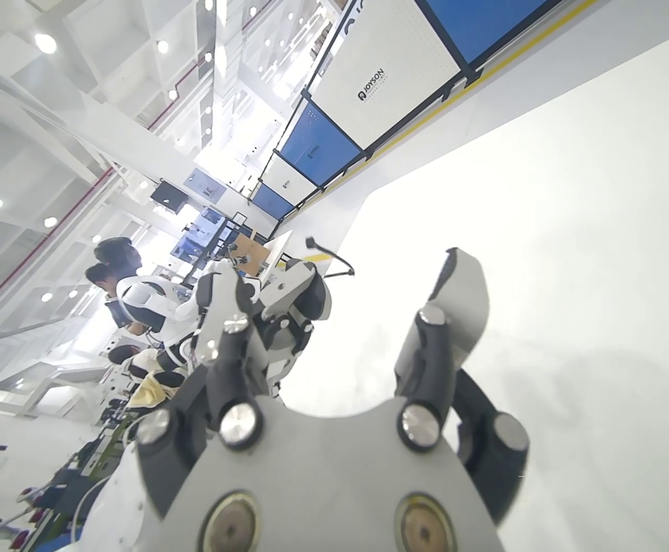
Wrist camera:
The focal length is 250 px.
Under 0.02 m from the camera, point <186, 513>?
No
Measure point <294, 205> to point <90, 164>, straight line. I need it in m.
Roughly 3.66 m in a straight line.
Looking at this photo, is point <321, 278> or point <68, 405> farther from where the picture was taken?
It's point <68, 405>.
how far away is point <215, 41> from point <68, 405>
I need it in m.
They're about 6.55 m apart.
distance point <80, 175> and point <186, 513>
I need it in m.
Estimated: 6.10 m.
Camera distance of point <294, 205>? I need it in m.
I'd estimate 4.69 m.
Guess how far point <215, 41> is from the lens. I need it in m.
That's 4.29 m.
